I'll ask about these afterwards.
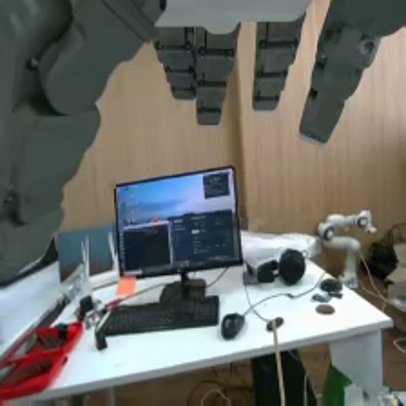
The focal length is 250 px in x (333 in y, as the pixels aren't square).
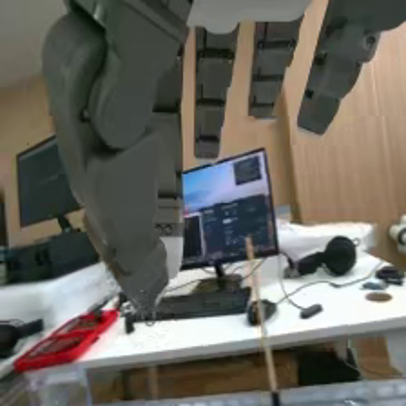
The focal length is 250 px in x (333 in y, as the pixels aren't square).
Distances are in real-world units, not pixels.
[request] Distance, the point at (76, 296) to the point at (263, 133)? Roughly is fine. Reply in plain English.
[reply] From the point at (76, 296) to the point at (263, 133) it is 2164 mm.
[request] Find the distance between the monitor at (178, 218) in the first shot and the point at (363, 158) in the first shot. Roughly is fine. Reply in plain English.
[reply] A string stretched from the monitor at (178, 218) in the first shot to the point at (363, 158) in the first shot would measure 2607 mm.
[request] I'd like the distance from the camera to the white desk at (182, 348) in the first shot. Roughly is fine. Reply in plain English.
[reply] Seen from the camera, the white desk at (182, 348) in the first shot lies at a depth of 759 mm.
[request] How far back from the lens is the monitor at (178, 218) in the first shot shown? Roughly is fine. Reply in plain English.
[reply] The range from the camera to the monitor at (178, 218) in the first shot shown is 1073 mm.
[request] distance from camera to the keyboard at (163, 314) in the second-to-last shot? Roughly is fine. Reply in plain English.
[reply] The distance from the camera to the keyboard at (163, 314) in the second-to-last shot is 920 mm.
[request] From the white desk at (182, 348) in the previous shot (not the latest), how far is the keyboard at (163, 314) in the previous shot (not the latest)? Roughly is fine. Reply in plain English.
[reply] The 3D distance between the white desk at (182, 348) in the previous shot (not the latest) and the keyboard at (163, 314) in the previous shot (not the latest) comes to 182 mm.
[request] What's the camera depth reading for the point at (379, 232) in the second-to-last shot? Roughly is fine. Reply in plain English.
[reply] The depth of the point at (379, 232) in the second-to-last shot is 2860 mm.
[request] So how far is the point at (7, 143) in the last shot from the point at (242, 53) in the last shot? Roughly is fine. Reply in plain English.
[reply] Going straight from the point at (7, 143) in the last shot to the point at (242, 53) in the last shot covers 3112 mm.
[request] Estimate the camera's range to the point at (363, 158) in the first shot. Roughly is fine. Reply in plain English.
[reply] The distance from the camera to the point at (363, 158) in the first shot is 2798 mm.
